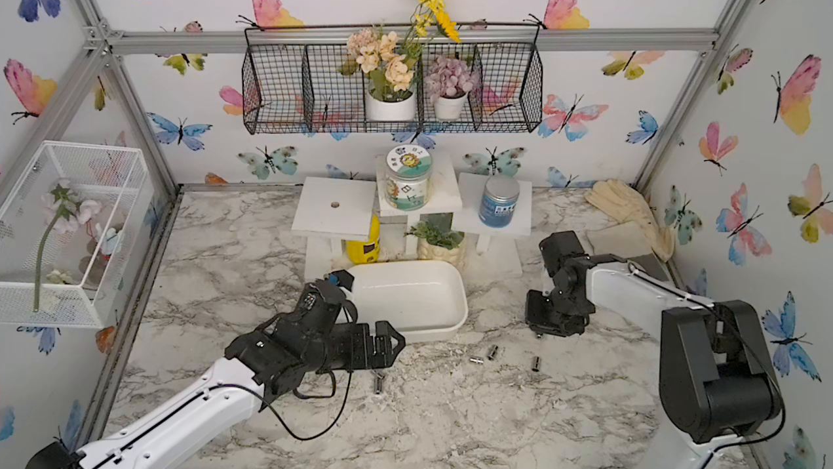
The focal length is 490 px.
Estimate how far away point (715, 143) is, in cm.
99.6
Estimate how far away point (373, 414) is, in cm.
88.1
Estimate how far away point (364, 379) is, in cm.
92.2
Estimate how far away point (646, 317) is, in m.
0.581
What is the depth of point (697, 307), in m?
0.534
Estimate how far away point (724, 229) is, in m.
0.974
